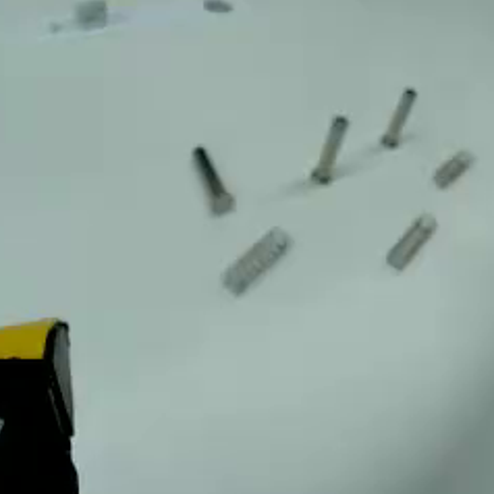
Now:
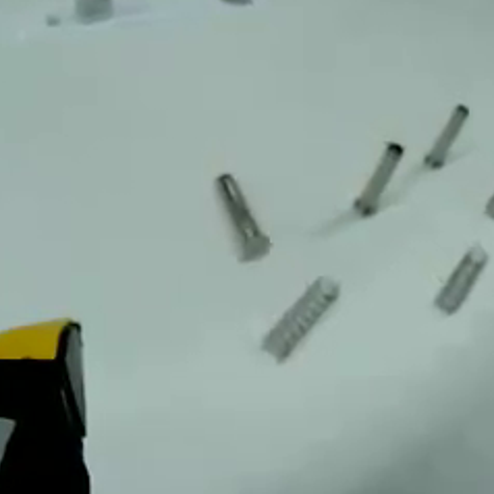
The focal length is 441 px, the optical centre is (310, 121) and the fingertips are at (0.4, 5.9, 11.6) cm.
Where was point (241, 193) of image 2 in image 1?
[212, 162]
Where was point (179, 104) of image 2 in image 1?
[163, 94]
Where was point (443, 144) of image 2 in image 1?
[396, 125]
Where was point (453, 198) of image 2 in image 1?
[406, 171]
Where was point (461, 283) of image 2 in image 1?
[410, 245]
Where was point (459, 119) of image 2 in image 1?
[408, 101]
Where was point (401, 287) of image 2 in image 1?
[352, 246]
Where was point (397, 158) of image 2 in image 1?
[343, 130]
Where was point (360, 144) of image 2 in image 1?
[320, 125]
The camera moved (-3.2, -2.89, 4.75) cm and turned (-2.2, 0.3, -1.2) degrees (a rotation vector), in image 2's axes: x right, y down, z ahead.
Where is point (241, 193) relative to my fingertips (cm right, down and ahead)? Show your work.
Match in image 1: (212, 162)
Lens distortion: small
Without the rotation = (212, 162) rotated by (2.2, -0.3, 1.2) degrees = (209, 143)
Shift in y = 143 - 193 = -50 px
Pixels from centre = 143 - 121 = 22 px
Depth = (focal length * move down - pixels from centre * move ahead) / shift = (441 * (-2.89) - 22 * 4.75) / (-50) = (-1274.49 - 104.5) / (-50) = -1378.99 / (-50) = 27.6 cm
Right of the camera ≈ -4.4 cm
Down from the camera ≈ 4.6 cm
Offset = (right, down, depth) - fingertips = (-4.4, 4.6, 27.6) - (0.4, 5.9, 11.6) = (-4.8, -1.3, 16.0) cm
Between the fingers? no
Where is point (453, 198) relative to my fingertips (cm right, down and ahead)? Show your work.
Match in image 1: (406, 171)
Lens distortion: too large to triangulate
Depth by eye ≈ 33.0 cm
Right of the camera ≈ 11.2 cm
Down from the camera ≈ 6.1 cm
Offset = (right, down, depth) - fingertips = (11.2, 6.1, 33.0) - (0.4, 5.9, 11.6) = (10.8, 0.2, 21.4) cm
Between the fingers? no
